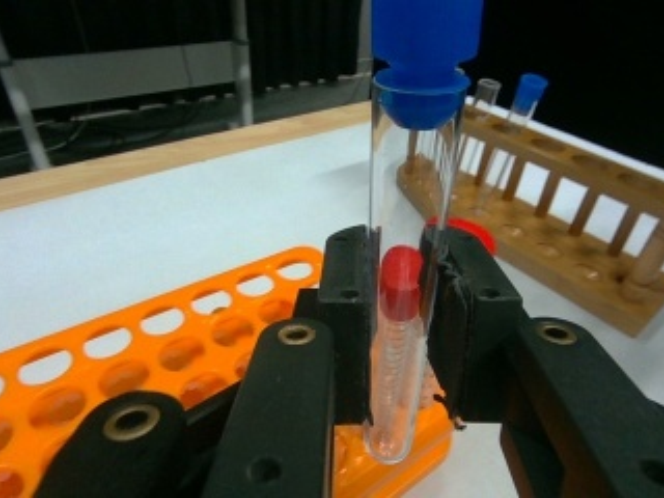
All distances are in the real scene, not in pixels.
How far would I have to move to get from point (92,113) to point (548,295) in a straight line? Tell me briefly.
Roughly 2.134 meters in a straight line.
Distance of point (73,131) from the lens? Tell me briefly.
It's about 1.852 meters away.
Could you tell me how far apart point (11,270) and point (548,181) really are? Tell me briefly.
My estimate is 0.375 meters.
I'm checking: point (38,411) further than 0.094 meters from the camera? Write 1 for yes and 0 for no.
1
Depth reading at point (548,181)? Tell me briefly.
Maybe 0.334 meters.
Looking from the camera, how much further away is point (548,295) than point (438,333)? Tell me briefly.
0.215 meters.
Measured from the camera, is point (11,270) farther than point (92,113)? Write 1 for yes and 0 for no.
0
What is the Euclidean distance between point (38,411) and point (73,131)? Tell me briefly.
It's about 1.993 meters.
